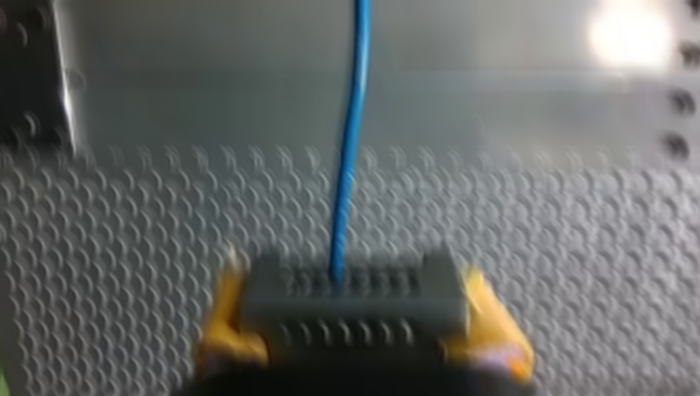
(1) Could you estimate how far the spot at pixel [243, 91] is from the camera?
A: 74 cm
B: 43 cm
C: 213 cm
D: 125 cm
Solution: B
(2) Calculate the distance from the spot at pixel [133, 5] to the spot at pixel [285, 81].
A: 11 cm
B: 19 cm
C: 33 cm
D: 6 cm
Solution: A
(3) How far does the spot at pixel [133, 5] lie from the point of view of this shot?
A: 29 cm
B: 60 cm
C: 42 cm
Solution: C
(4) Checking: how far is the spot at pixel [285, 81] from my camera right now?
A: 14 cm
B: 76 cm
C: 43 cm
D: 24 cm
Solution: C
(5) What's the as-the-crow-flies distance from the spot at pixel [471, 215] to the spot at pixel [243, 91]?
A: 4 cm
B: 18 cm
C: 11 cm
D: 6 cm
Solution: B
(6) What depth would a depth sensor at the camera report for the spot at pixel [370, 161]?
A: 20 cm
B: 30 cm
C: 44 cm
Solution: C
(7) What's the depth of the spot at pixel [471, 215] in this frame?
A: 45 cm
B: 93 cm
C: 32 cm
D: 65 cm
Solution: A
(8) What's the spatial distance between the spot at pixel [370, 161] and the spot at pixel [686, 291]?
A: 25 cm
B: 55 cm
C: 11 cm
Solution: A
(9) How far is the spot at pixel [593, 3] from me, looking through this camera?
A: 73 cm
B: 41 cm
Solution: B
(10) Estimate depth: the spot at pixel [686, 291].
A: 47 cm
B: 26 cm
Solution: A
